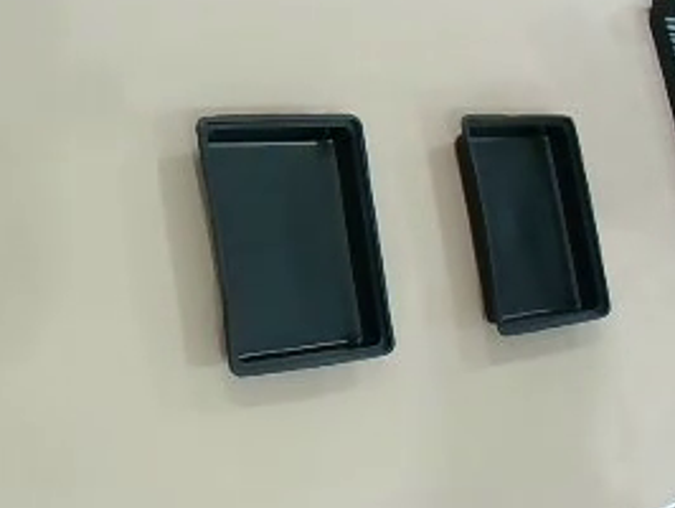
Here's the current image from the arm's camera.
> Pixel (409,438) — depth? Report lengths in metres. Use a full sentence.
Pixel (409,438) lies at roughly 0.731m from the camera.
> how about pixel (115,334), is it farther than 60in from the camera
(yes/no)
no
